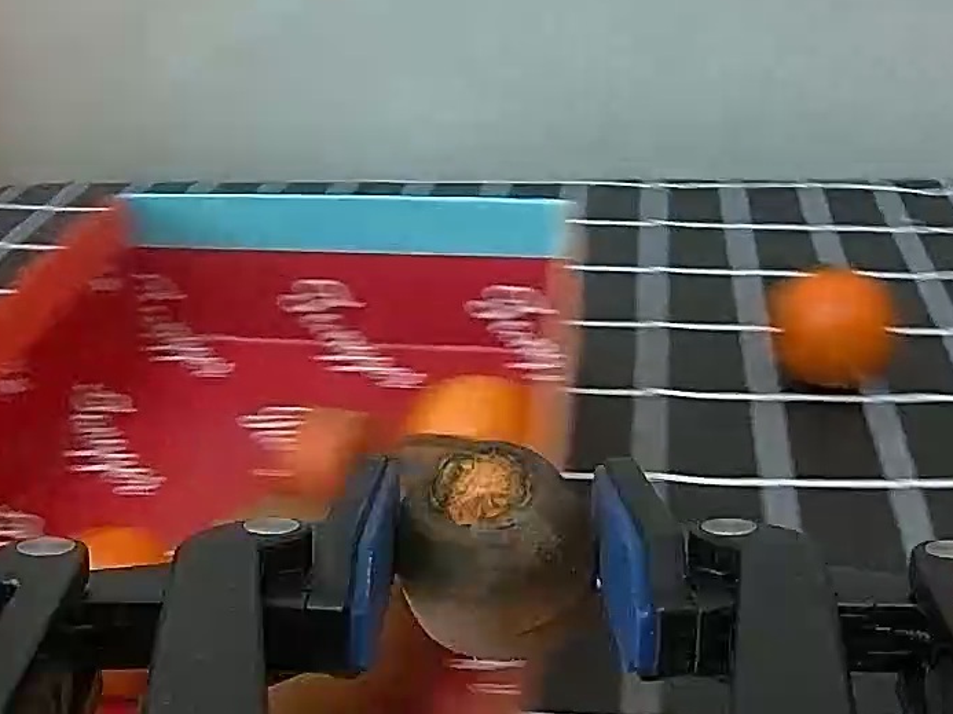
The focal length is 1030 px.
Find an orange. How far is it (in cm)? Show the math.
Position in the image: (831, 319)
Endpoints: (831, 268), (831, 387)
Span in the image = 387 - 268 = 119 px
Real span ~ 4.0 cm
Distance from the camera = focal length * real span / span in the image = 1030 * 4.0 / 119 = 34.6 cm
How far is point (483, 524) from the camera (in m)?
0.131
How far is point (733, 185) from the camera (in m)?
0.511
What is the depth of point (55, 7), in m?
0.561
